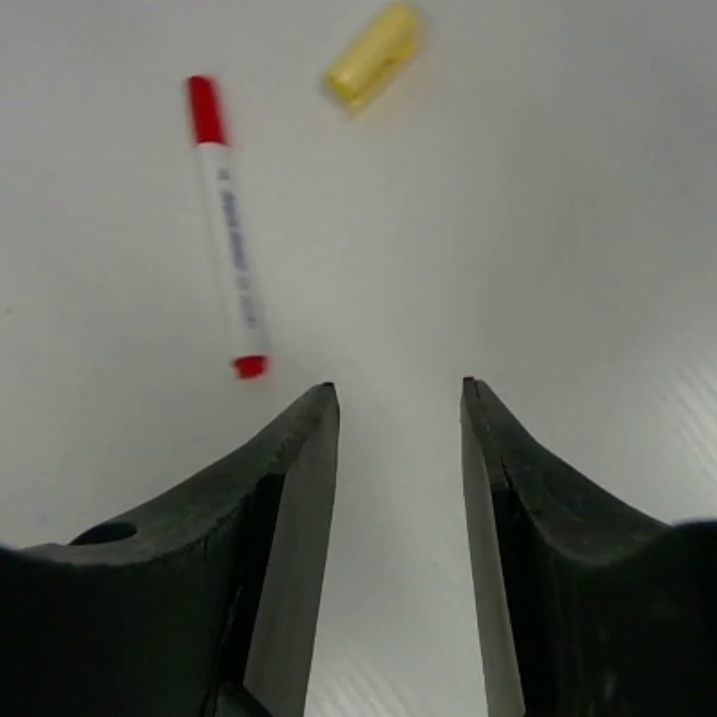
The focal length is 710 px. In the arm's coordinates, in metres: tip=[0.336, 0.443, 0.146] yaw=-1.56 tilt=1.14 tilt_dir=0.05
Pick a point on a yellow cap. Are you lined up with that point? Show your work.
Yellow cap: pixel (387, 45)
Going straight down, the gripper lands at: (437, 437)
Gap right in the picture ≈ -0.015 m
Gap up in the picture ≈ 0.148 m
Picture right, in the arm's axes = (cos(yaw), sin(yaw)) = (cos(-1.56), sin(-1.56)) = (0.011, -1.000)
Picture up, in the arm's axes = (-sin(yaw), cos(yaw)) = (1.000, 0.011)
Move = gap right × picture right + gap up × picture up = -0.015 × (0.011, -1.000) + 0.148 × (1.000, 0.011) = (0.148, 0.017) m
Goal = tip + move = (0.336, 0.443) + (0.148, 0.017) = (0.484, 0.460) m
Distance to move = √(0.148² + 0.017²) = 0.149 m
Lined up (within 0.02 m)? 0.149 ≥ 0.02, so no
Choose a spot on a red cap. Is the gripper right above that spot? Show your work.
Red cap: pixel (202, 86)
Going straight down, the gripper lands at: (437, 437)
Gap right in the picture ≈ -0.093 m
Gap up in the picture ≈ 0.143 m
Picture right, in the arm's axes = (cos(yaw), sin(yaw)) = (cos(-1.56), sin(-1.56)) = (0.011, -1.000)
Picture up, in the arm's axes = (-sin(yaw), cos(yaw)) = (1.000, 0.011)
Move = gap right × picture right + gap up × picture up = -0.093 × (0.011, -1.000) + 0.143 × (1.000, 0.011) = (0.142, 0.095) m
Goal = tip + move = (0.336, 0.443) + (0.142, 0.095) = (0.478, 0.538) m
Distance to move = √(0.142² + 0.095²) = 0.171 m
Lined up (within 0.02 m)? 0.171 ≥ 0.02, so no
